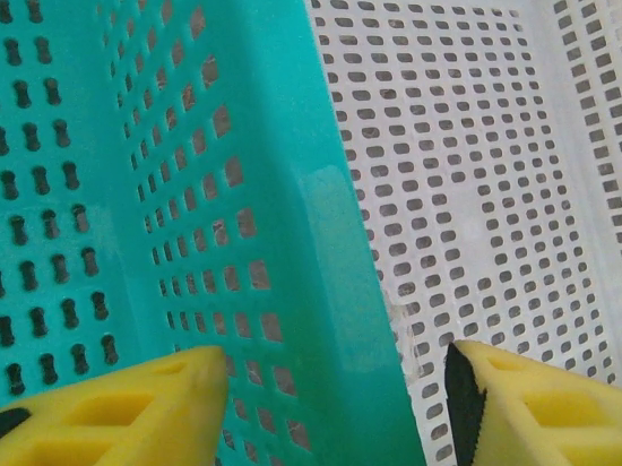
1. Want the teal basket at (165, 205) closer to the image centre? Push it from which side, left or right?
Left
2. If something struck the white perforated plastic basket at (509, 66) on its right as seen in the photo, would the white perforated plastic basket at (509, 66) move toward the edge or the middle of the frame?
The middle
